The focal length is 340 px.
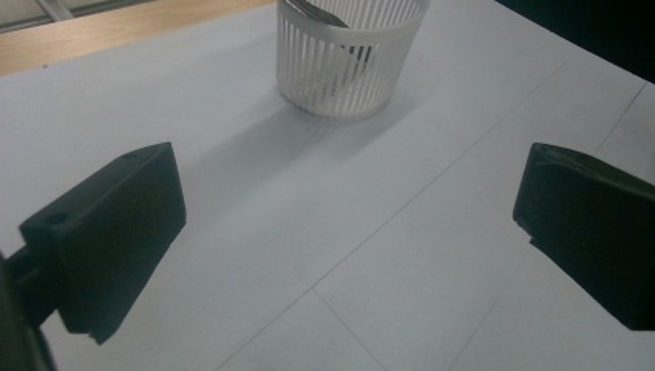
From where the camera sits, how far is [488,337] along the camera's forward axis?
218mm

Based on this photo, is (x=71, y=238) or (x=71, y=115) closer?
(x=71, y=238)

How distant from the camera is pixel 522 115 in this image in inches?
14.60

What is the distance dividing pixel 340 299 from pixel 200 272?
3.58 inches

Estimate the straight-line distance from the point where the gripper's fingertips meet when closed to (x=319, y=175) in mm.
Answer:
166

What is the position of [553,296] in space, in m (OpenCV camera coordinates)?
(0.166, 0.081, 0.245)

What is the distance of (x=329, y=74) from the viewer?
0.266 m

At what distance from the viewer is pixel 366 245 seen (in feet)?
0.798

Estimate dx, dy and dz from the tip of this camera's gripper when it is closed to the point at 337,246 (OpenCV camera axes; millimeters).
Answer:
(2, 48, 131)

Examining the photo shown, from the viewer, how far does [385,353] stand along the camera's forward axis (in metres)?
0.202

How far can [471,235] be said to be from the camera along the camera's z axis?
26.4cm

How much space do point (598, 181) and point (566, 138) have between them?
362mm

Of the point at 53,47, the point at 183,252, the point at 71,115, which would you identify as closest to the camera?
the point at 183,252

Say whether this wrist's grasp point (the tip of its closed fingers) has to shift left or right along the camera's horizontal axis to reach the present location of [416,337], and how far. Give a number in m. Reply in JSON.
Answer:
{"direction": "right", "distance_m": 0.051}

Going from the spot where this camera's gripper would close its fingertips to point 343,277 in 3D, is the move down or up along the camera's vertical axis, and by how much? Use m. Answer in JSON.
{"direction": "down", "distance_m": 0.066}

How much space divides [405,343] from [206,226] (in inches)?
5.95

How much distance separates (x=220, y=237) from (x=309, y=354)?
95mm

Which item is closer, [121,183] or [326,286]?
[121,183]

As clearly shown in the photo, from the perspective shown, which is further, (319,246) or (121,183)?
(319,246)

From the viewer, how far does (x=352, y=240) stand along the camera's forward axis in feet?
0.799

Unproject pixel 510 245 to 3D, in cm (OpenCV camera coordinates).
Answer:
(14.5, 4.7, 26.5)

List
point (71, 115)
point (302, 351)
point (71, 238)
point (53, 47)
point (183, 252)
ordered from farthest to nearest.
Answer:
point (53, 47) > point (71, 115) > point (183, 252) > point (302, 351) > point (71, 238)

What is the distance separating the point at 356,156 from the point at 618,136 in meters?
0.320

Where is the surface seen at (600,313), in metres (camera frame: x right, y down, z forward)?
(0.199, 0.093, 0.243)

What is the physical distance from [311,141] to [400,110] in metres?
0.107

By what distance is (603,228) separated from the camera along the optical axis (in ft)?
0.215

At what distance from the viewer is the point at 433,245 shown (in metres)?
0.253
